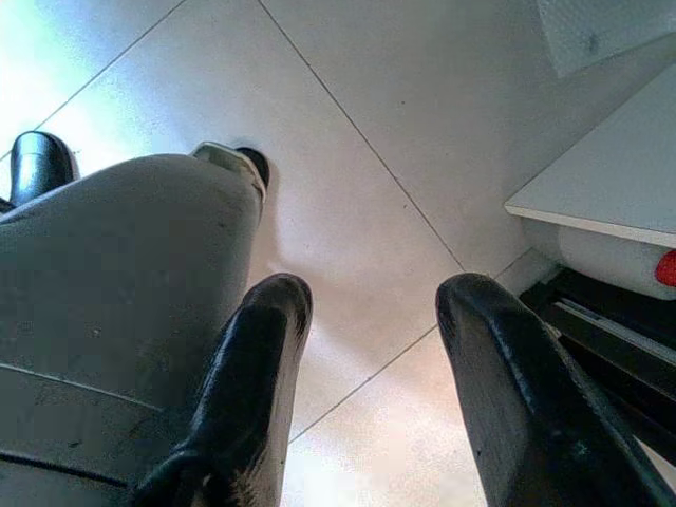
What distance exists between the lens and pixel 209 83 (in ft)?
1.783

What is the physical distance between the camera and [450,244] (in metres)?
0.640

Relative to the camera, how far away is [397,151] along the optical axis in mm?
599

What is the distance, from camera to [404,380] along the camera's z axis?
67.3 centimetres

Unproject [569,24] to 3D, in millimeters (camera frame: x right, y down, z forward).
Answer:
(321, -308, 576)

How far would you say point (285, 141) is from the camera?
575 millimetres

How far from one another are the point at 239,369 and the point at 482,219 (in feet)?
2.048

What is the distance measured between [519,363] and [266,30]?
571 mm

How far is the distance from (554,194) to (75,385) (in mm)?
599

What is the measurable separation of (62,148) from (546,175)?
654 millimetres

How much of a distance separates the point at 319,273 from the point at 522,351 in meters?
0.568

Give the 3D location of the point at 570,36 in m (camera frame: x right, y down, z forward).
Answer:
(0.325, -0.294, 0.581)

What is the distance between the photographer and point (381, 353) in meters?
0.661

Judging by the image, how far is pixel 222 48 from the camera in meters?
0.535

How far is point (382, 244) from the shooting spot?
62.8cm

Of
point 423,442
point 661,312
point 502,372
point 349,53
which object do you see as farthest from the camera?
point 423,442

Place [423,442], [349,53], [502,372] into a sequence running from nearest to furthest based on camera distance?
[502,372]
[349,53]
[423,442]

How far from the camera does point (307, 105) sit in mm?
567

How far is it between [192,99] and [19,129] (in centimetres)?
21.6

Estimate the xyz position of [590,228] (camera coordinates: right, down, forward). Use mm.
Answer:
(289, -23, 476)

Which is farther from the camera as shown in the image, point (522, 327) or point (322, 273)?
point (322, 273)

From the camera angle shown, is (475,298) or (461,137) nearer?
(475,298)

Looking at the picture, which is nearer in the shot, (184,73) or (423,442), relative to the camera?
(184,73)
